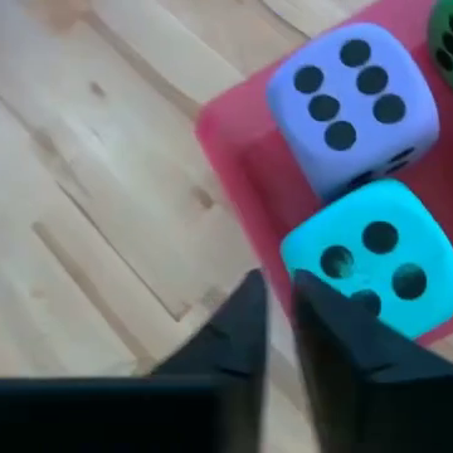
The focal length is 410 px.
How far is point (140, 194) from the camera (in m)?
0.338
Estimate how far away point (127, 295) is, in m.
0.329
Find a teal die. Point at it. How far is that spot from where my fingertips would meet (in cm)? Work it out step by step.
Where the fingertips would meet: pixel (288, 292), depth ≈ 10.9 cm
Teal die: pixel (371, 244), depth ≈ 21.0 cm
Forward = object depth - fingertip depth = 21.0 - 10.9 = 10.1 cm
Right of the fingertips ≈ 5.2 cm
Down from the fingertips ≈ -0.7 cm
Distance = sqrt(forward^2 + right^2 + down^2) = sqrt(10.1^2 + 5.2^2 + (-0.7)^2) = 11.4 cm
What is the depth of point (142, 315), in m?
0.324
